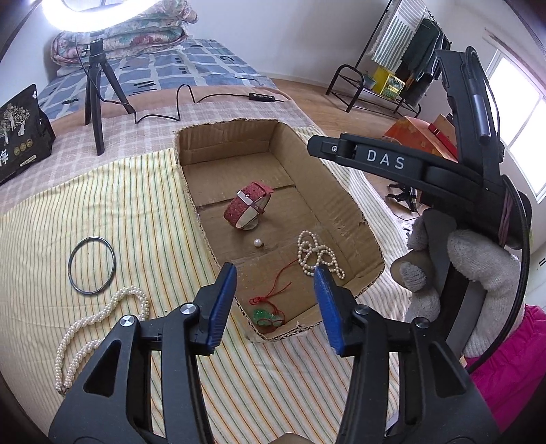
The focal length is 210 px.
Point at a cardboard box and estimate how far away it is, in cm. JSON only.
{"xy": [222, 156], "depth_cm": 29.9}
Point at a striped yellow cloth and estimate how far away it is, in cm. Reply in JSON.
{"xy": [262, 392], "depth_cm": 15.1}
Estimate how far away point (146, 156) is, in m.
0.27
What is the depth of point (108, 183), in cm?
22.2
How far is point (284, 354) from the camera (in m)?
0.18
